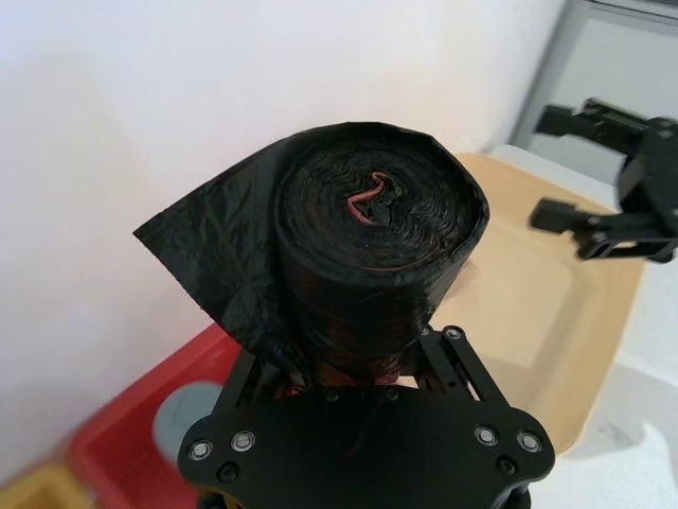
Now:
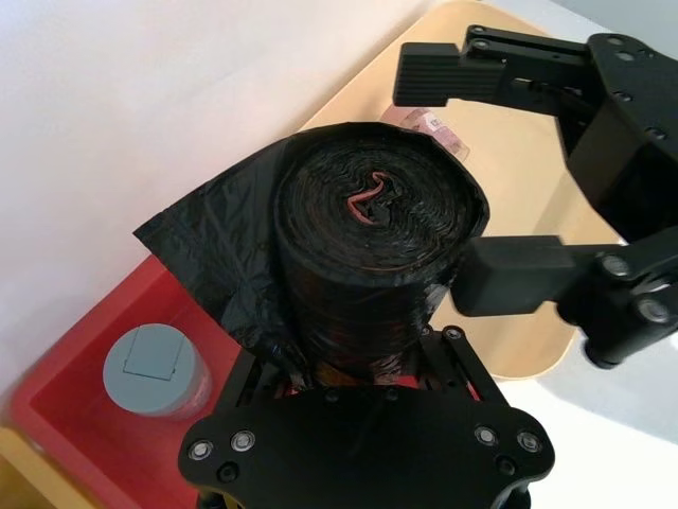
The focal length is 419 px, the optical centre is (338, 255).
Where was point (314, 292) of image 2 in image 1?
on the gripper
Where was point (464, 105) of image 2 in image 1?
hidden
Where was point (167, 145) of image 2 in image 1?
hidden
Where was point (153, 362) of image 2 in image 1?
[197, 417]
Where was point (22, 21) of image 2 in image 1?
[165, 147]
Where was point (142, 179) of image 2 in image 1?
hidden
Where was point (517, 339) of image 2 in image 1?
hidden
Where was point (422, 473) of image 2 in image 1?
on the gripper
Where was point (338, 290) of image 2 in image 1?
on the gripper
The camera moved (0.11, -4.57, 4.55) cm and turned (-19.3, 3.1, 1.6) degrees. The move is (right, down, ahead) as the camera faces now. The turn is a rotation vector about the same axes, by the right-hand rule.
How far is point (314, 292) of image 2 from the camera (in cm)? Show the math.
In image 1: it moves with the camera, so can't triangulate
Estimated depth ~ 9.7 cm
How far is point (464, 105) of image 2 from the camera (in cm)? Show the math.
In image 1: hidden, so can't triangulate
Estimated depth ~ 49.7 cm
